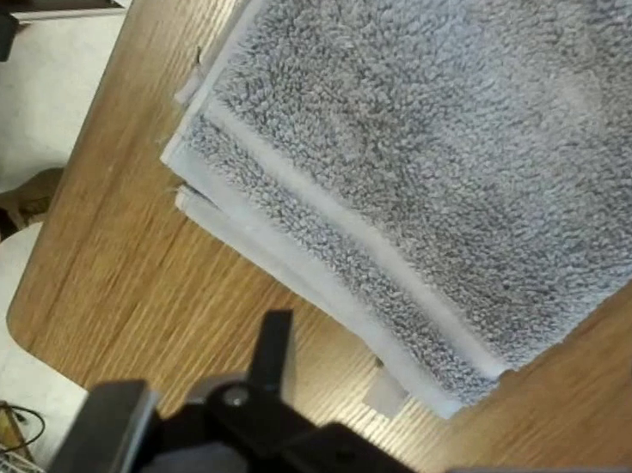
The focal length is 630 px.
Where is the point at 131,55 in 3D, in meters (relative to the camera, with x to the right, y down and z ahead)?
(-0.076, -0.075, 0.273)

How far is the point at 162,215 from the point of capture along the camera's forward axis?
300mm

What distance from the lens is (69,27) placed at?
41.33 inches

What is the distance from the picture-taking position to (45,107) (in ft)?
3.671

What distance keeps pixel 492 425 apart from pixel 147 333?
17.9 cm

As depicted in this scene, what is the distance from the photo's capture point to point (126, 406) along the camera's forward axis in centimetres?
10.9

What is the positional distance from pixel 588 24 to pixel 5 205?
3.367 feet

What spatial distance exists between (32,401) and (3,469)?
0.146 m

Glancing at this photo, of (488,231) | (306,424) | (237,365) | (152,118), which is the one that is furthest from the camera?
(237,365)

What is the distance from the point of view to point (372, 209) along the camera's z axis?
25.2 cm

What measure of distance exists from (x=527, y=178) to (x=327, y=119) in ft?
0.259

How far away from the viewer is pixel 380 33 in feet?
0.745

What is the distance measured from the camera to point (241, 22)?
0.788ft

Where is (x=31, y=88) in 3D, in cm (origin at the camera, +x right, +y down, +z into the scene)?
(-47.6, -24.8, 111.3)

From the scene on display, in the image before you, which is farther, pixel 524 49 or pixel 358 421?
pixel 358 421

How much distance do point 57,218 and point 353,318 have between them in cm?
15.7

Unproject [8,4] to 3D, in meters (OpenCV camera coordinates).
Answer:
(-0.152, -0.115, 0.331)

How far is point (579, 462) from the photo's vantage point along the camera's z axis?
0.929ft

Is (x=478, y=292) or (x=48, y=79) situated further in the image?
(x=48, y=79)

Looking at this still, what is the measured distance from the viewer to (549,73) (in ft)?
0.713

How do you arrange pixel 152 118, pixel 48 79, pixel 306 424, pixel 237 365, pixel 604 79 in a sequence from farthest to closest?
1. pixel 48 79
2. pixel 237 365
3. pixel 152 118
4. pixel 604 79
5. pixel 306 424

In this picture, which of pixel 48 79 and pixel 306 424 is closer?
pixel 306 424

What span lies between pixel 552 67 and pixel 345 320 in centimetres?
13.1
